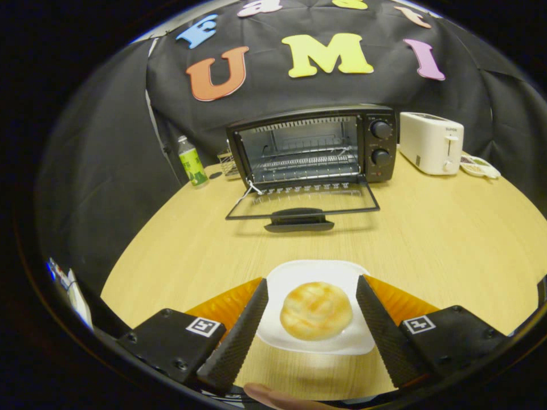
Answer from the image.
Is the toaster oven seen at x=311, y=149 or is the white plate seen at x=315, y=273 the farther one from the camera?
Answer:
The toaster oven.
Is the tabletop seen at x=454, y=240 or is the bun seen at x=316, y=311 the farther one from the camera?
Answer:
The tabletop.
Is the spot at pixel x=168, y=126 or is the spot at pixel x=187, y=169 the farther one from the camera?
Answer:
The spot at pixel x=168, y=126.
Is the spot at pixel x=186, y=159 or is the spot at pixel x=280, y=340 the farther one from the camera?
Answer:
The spot at pixel x=186, y=159.
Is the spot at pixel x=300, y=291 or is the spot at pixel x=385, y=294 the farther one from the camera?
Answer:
The spot at pixel x=300, y=291.
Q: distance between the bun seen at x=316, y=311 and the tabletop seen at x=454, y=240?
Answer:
23.5 cm.
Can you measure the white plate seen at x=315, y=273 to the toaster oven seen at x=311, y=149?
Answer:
41.4 cm.
